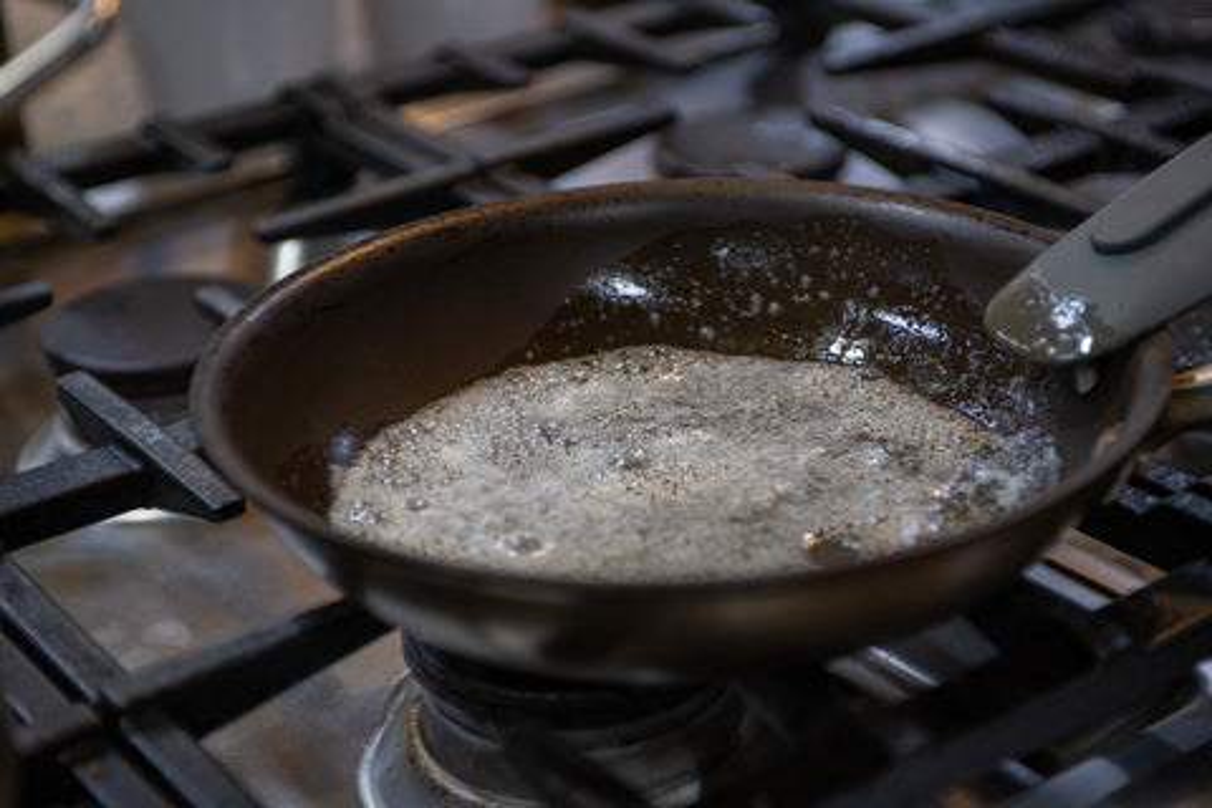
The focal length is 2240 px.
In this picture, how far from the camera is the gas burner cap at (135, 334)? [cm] Maybe 74.7 cm.
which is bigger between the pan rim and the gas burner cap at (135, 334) The pan rim is bigger.
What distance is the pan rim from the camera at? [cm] Depth: 48.7 cm.
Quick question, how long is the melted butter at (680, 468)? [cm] around 19.3 cm
